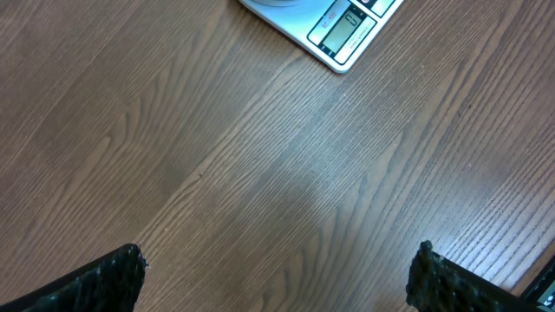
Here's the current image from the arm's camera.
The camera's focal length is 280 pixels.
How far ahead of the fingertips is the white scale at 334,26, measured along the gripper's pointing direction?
11.5 inches.
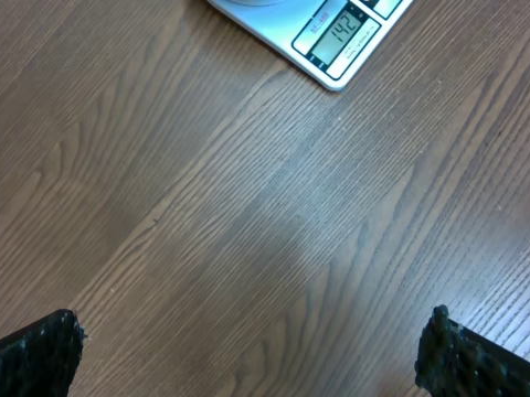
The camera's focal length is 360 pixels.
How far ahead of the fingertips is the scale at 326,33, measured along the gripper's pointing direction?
11.5 inches.
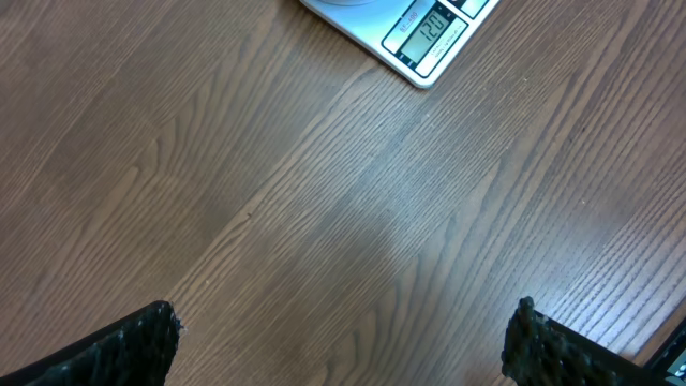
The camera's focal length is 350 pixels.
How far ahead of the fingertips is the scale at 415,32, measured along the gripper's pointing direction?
11.5 inches.
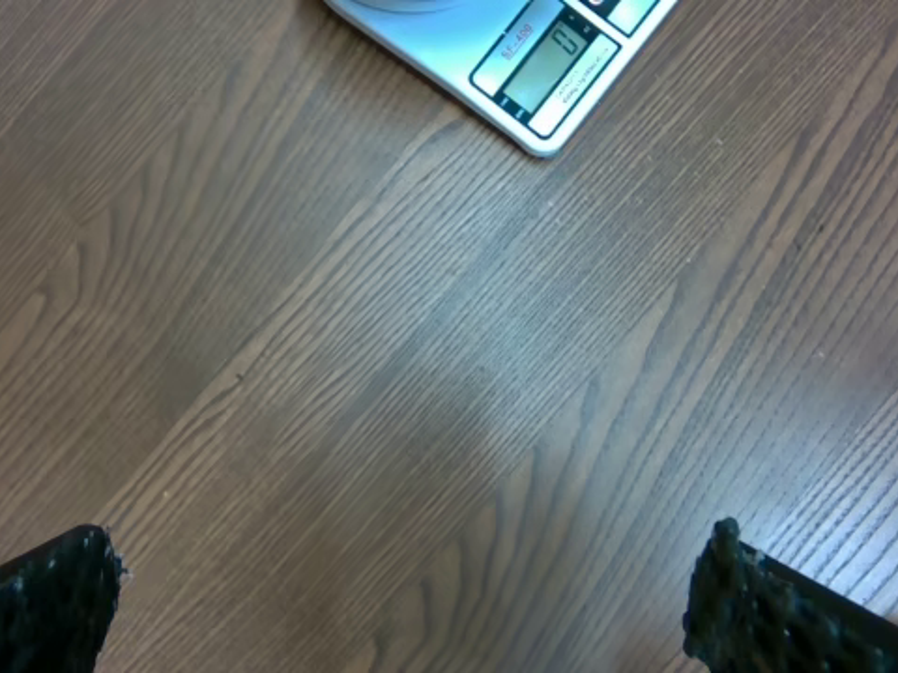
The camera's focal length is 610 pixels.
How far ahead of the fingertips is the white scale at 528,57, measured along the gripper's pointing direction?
11.6 inches.
